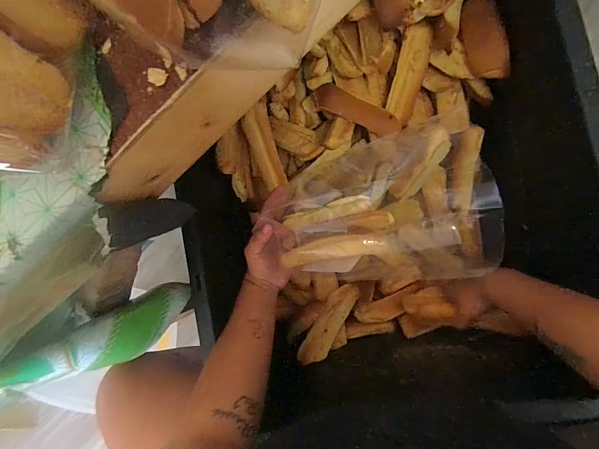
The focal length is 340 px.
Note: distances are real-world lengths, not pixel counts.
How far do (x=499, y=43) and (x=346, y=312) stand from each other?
43.7 cm

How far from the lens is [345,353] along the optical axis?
540 millimetres

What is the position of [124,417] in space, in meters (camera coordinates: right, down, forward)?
(-0.246, 0.272, 0.473)

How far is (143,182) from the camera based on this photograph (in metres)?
0.206

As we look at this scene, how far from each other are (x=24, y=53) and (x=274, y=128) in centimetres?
41.5

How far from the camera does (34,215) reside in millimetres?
173

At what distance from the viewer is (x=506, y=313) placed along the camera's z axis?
42.3cm

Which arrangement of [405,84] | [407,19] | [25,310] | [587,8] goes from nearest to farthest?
[25,310] → [407,19] → [405,84] → [587,8]

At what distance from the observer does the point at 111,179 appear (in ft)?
0.590

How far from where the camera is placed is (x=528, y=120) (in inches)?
17.24

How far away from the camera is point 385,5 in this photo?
1.333 ft

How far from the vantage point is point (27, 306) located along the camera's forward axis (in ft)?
0.719

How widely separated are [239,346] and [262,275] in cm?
8.9

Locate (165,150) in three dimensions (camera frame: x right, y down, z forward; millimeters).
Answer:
(-80, -45, 199)

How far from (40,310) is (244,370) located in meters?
0.204

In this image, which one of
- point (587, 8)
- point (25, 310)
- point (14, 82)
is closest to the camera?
point (14, 82)

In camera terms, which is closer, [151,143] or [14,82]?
[14,82]

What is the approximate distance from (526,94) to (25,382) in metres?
0.619

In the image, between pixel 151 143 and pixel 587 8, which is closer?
pixel 151 143

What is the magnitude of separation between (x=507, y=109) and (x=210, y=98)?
0.451 metres

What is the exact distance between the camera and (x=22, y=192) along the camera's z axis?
17.7 cm

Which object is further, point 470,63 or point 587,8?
point 587,8

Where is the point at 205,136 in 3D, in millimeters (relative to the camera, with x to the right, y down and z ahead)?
(-62, -58, 218)
